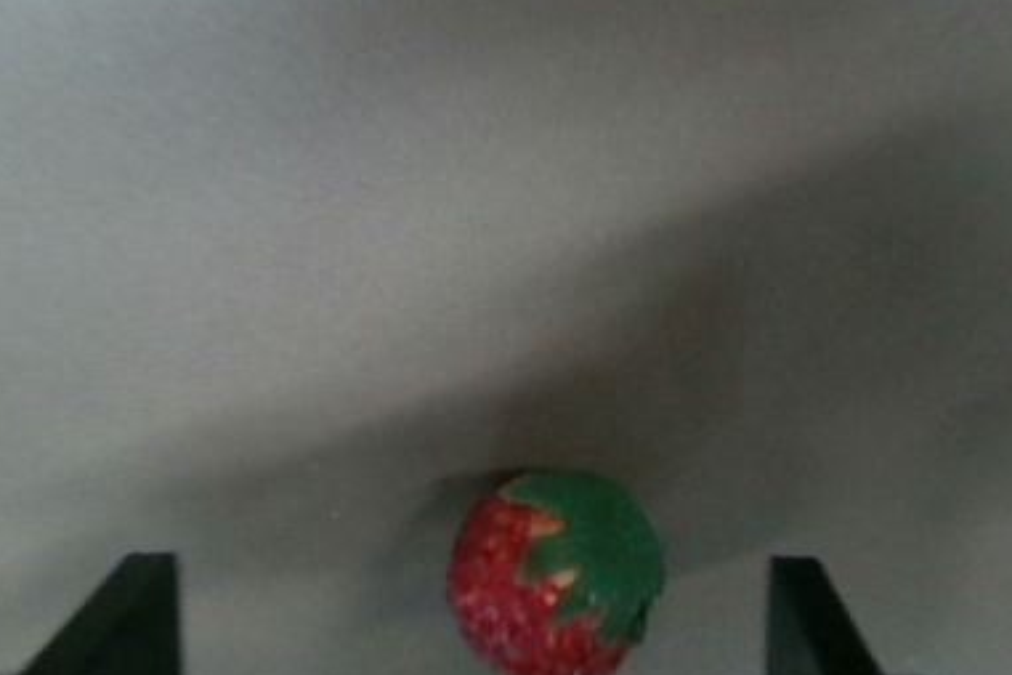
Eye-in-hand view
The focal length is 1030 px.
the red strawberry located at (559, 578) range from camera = 14.8 centimeters
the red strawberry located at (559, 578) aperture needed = 3.1 centimeters
